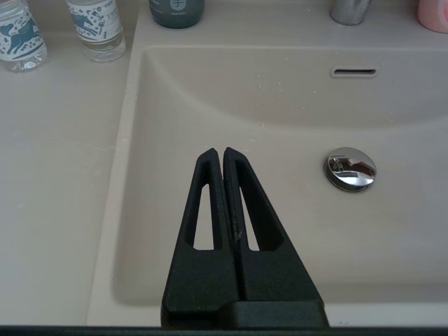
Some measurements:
### In this image, is the chrome drain plug located at x=349, y=167 narrower than 3 centimetres? (Y/N)
N

### Estimate how far from the lens the chrome drain plug located at x=349, y=167 is. Round it. Spell it out.
forty-two centimetres

### Say the depth of the basin located at x=391, y=241. Round it. Spell it out.
thirty-seven centimetres

